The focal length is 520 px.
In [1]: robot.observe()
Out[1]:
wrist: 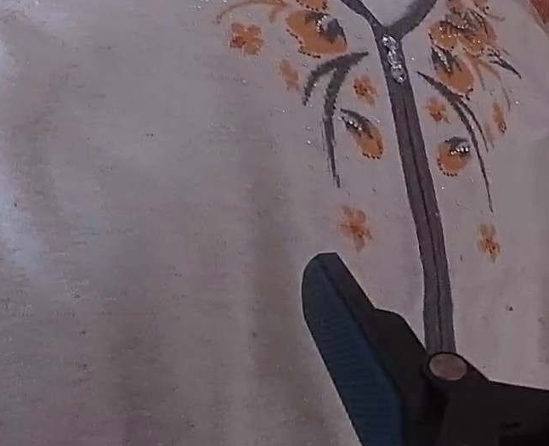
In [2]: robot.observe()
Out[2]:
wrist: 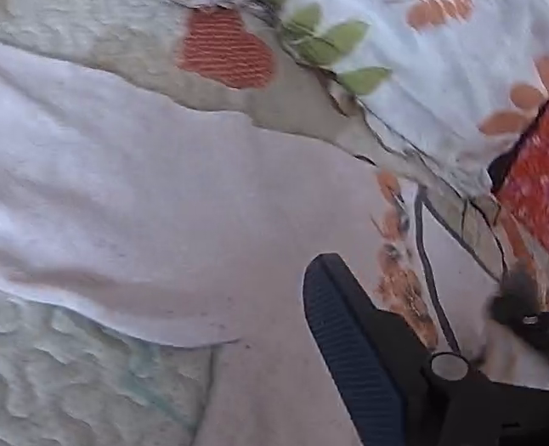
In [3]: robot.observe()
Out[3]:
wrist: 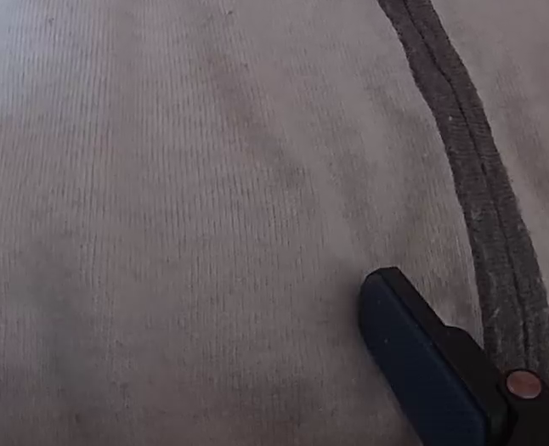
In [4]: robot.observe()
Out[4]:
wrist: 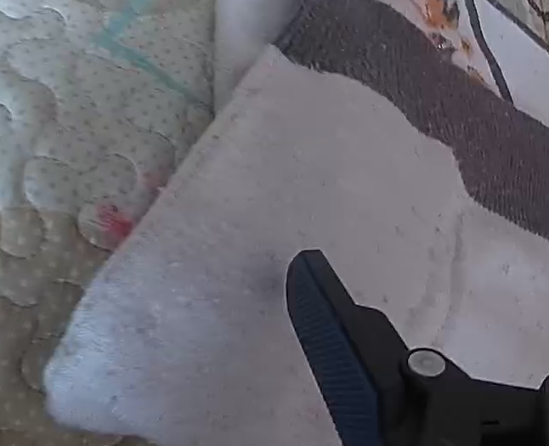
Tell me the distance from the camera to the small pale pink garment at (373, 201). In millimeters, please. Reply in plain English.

It's 173 mm away.

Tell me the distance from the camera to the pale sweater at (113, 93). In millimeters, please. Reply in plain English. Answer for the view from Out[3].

Maybe 120 mm.

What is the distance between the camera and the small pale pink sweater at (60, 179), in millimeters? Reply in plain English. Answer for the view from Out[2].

239 mm, roughly.

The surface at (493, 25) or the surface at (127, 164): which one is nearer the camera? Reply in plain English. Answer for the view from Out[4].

The closer one is the surface at (127, 164).

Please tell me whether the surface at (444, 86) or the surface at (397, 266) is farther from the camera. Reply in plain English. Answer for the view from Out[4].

The farther one is the surface at (444, 86).

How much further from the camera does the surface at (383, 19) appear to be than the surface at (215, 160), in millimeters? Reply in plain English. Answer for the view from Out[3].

The surface at (383, 19) is farther by 29 mm.

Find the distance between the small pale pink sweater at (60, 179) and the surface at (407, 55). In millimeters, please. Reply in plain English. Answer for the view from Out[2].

approx 316 mm

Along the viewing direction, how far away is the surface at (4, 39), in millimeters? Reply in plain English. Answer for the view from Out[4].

The surface at (4, 39) sits about 149 mm away.

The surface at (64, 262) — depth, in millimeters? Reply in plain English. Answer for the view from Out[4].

It's 143 mm away.

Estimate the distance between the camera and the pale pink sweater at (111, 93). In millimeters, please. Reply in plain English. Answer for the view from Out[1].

Roughly 189 mm from the viewpoint.

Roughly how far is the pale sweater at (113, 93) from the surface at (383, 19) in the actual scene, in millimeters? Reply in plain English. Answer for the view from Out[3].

My estimate is 84 mm.

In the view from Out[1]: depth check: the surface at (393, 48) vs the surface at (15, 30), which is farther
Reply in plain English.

The surface at (393, 48).

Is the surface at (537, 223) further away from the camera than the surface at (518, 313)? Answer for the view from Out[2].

Yes.

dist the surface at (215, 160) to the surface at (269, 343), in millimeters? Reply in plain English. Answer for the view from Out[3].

Around 44 mm, point to point.

